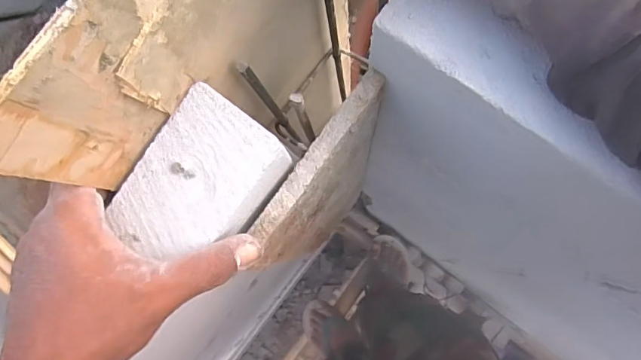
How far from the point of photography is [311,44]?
472 mm

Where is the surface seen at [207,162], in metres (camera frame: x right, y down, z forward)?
(-0.071, -0.011, 0.299)

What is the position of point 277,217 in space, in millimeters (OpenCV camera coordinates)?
(-30, 26, 330)

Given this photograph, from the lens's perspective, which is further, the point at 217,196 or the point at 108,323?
the point at 217,196

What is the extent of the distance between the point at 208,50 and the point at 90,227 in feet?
0.418

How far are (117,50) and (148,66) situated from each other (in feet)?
0.081

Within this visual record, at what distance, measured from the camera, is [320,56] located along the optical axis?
0.511 metres

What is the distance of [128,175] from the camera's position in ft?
1.036

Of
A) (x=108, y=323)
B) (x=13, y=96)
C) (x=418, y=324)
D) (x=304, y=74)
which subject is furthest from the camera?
(x=418, y=324)

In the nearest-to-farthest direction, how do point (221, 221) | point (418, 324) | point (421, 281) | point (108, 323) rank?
point (108, 323), point (221, 221), point (418, 324), point (421, 281)

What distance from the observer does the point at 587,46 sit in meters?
0.212

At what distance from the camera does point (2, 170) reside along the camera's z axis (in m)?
0.219

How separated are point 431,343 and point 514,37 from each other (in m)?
0.512

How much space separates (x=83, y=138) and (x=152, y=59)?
5.6 centimetres

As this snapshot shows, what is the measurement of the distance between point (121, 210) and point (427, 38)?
0.221 metres

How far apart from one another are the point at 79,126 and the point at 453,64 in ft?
0.669

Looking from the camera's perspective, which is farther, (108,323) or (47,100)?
(108,323)

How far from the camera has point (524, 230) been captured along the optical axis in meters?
1.173

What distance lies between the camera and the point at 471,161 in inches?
47.25

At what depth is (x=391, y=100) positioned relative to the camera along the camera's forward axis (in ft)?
4.045

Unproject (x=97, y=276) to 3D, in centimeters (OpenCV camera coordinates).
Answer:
(-12.5, 5.4, 26.7)

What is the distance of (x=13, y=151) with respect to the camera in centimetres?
21.6

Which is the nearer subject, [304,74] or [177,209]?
[177,209]
